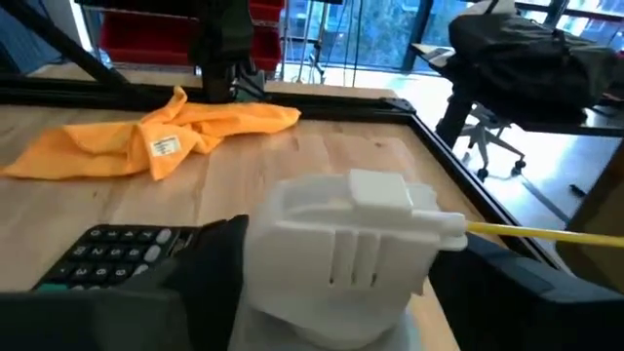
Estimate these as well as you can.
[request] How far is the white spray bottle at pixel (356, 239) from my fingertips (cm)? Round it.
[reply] 3
